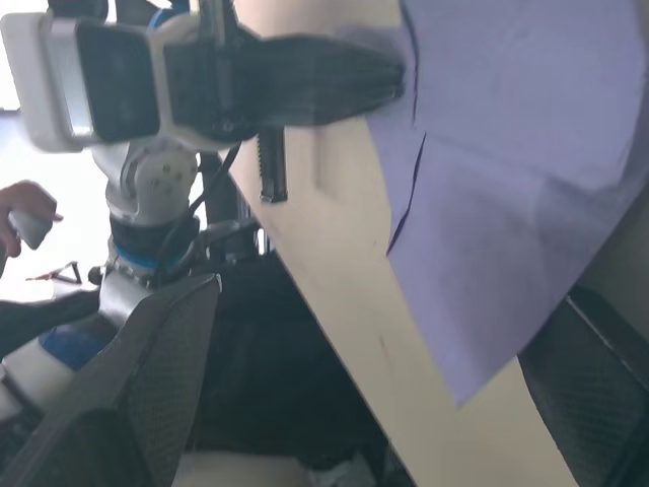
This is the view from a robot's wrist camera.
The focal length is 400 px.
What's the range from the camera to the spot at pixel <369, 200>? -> 17.5 cm
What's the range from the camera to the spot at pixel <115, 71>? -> 13.9 cm
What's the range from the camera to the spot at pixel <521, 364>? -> 8.3 cm
